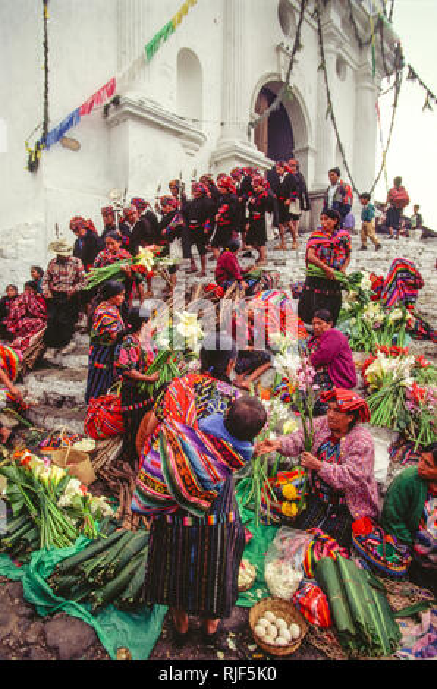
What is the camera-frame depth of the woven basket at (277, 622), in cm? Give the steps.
Opposite edges: (277, 598), (277, 657)
Physical span across the line of sight ≈ 30.2 cm
Span in pixels = 657 − 598 = 59 px
Focal length ≈ 430 px
Distance = focal length × physical span / span in pixels = 430 × 30.2 / 59 = 220.1 cm
